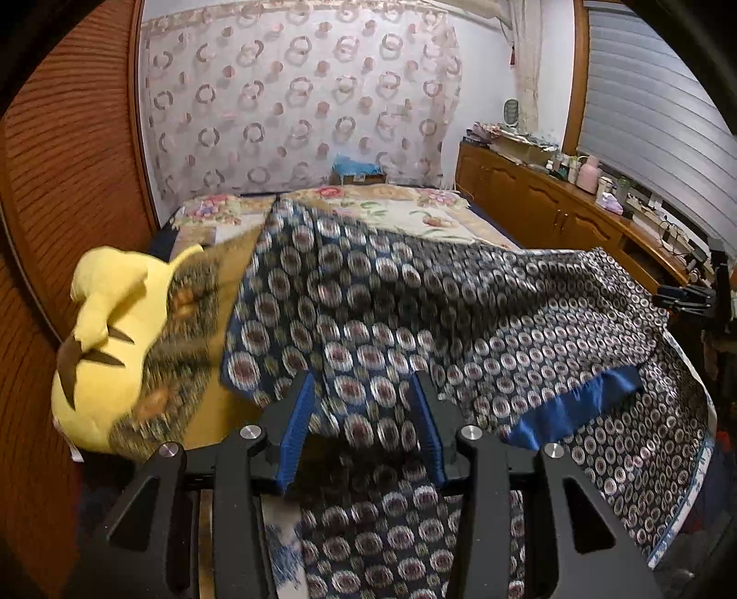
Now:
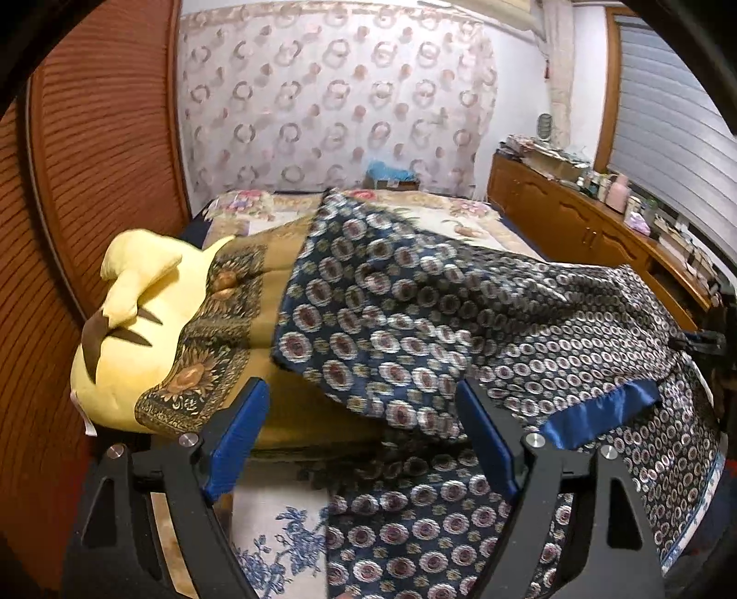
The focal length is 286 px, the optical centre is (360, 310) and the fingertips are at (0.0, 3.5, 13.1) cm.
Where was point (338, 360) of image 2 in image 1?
[290, 380]
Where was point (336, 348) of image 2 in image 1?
[288, 367]
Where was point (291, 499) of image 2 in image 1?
[266, 515]
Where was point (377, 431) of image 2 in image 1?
[337, 447]
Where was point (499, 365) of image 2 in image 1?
[467, 364]
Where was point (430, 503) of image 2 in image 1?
[402, 512]
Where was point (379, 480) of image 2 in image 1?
[349, 493]
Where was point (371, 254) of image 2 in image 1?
[322, 263]
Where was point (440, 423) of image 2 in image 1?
[402, 435]
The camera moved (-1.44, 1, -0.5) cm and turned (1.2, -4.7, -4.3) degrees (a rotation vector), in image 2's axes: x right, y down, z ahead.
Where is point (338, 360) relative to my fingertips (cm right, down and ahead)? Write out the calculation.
In image 1: (290, 380)
Lens distortion: too large to triangulate
Depth by eye: about 13.4 cm
Right of the camera = (x - centre x) * depth / focal length = (338 - 360) * 13.4 / 286 = -1.0 cm
Down from the camera = (y - centre y) * depth / focal length = (360 - 310) * 13.4 / 286 = 2.3 cm
Offset = (right, down, depth) - fingertips = (-1.0, 2.3, 13.4) - (0.0, 3.5, 13.1) = (-1.0, -1.2, 0.3) cm
Would closing now pinch that exact spot? maybe
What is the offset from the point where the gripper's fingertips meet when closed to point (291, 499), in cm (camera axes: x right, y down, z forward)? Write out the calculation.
In image 1: (266, 515)
Lens distortion: too large to triangulate
Depth by eye: about 13.9 cm
Right of the camera: about -4.1 cm
Down from the camera: about 11.2 cm
Offset = (right, down, depth) - fingertips = (-4.1, 11.2, 13.9) - (0.0, 3.5, 13.1) = (-4.1, 7.7, 0.8) cm
Would closing now pinch that exact spot? no
